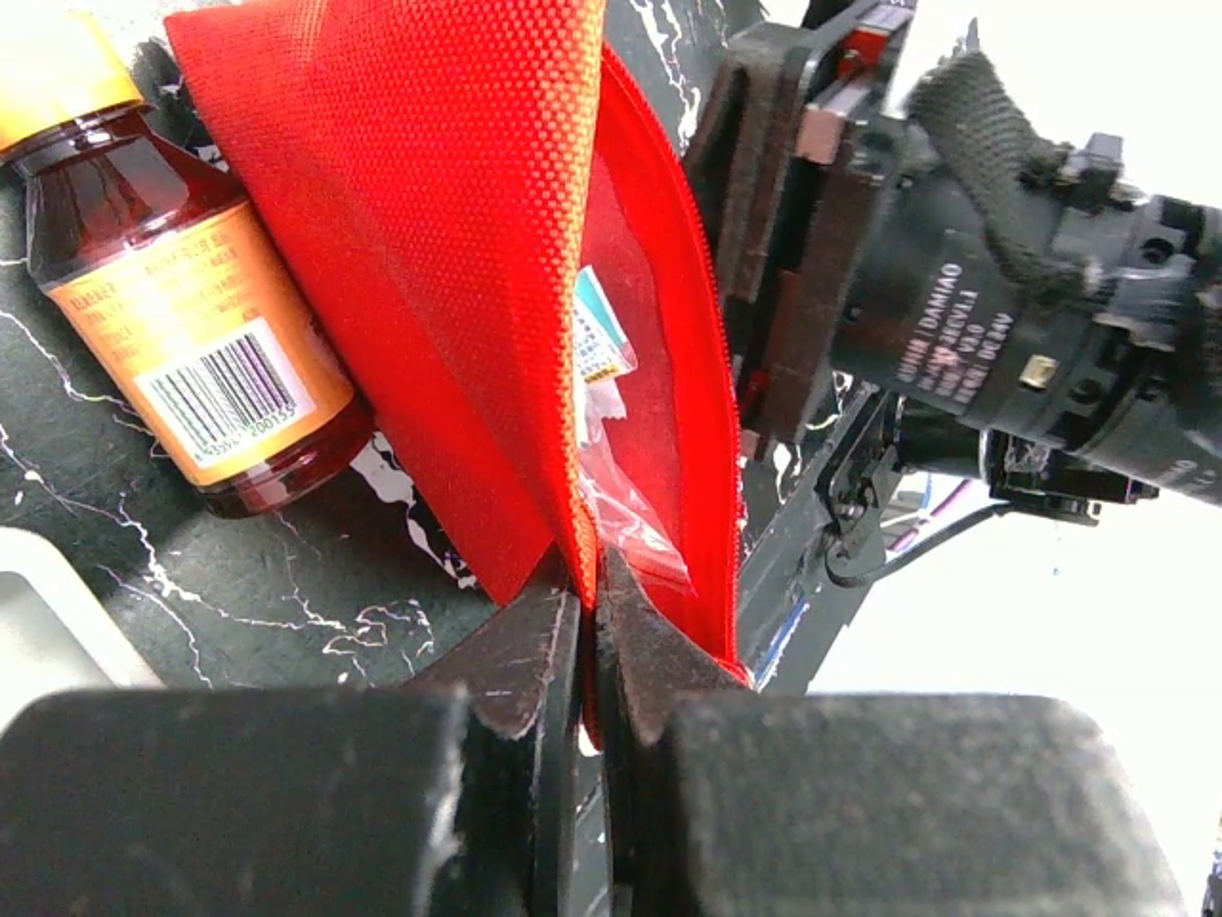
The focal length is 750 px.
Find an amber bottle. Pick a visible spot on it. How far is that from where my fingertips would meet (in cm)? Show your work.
Where the fingertips would meet: at (587, 559), depth ≈ 14.9 cm
Amber bottle: at (155, 256), depth ≈ 14.1 cm
Forward = object depth − fingertip depth = 14.1 − 14.9 = -0.8 cm
Right of the fingertips ≈ -8.2 cm
Down from the fingertips ≈ -5.8 cm
Straight-line distance = √(forward² + right² + down²) = √((-0.8)² + (-8.2)² + (-5.8)²) = 10.1 cm
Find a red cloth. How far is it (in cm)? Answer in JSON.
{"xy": [422, 148], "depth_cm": 9.2}
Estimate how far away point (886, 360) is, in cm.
16.5
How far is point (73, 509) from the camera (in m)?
0.171
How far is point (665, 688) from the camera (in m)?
0.077
